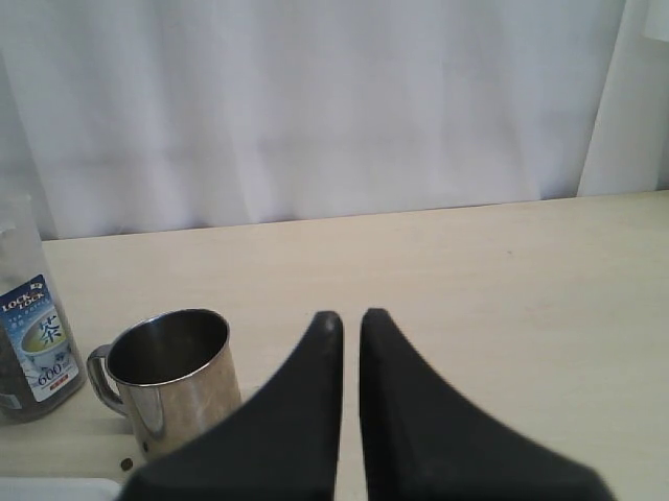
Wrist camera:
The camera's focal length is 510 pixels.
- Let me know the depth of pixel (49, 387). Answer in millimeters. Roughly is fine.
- around 410 millimeters
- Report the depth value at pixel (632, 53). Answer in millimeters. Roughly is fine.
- around 629 millimeters
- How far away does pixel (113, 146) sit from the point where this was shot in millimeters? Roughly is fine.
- around 679 millimeters
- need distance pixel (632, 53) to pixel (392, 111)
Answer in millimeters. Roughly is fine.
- around 296 millimeters
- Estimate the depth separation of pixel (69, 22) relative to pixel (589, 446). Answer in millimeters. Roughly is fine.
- around 264 millimeters
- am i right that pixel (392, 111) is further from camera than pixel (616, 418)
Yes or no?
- yes
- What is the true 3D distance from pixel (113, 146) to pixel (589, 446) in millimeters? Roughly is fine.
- around 620 millimeters
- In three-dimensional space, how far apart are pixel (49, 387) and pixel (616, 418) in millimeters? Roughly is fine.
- around 424 millimeters
